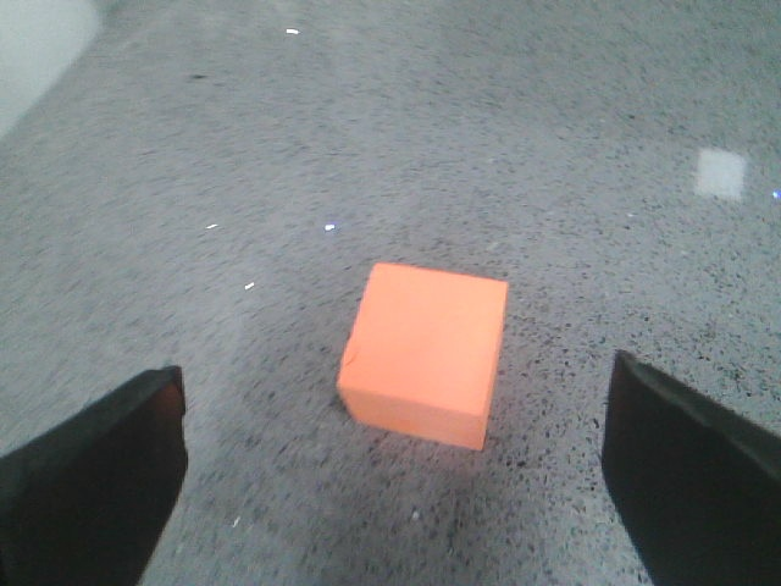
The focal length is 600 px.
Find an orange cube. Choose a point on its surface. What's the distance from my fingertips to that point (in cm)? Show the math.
Where the fingertips would meet: at (389, 439), depth: about 11.6 cm
Orange cube: at (421, 353), depth: about 24.6 cm
Ahead = object depth - fingertip depth = 24.6 - 11.6 = 13.0 cm
Right of the fingertips: about 1.3 cm
Down from the fingertips: about 0.2 cm
Distance = sqrt(ahead^2 + right^2 + down^2) = sqrt(13.0^2 + 1.3^2 + 0.2^2) = 13.1 cm
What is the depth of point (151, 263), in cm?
34.4
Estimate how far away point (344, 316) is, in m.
0.316
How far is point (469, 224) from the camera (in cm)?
33.6
